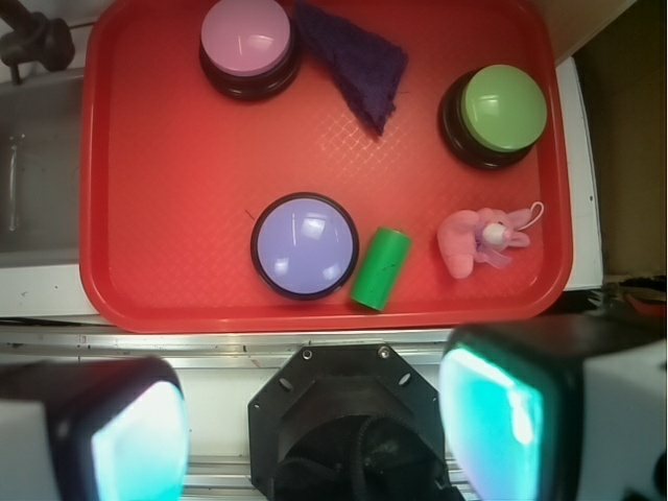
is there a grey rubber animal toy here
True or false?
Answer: False.
Tell me how far it is between the toy seen at <475, 240> and point <215, 117>. [cm] Digits only. If it isn't there, say n/a.
Answer: 23.8
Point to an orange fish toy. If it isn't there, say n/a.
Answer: n/a
Judge whether point <532, 189> lies more than 20 cm away from the camera. True or false?
Answer: True.
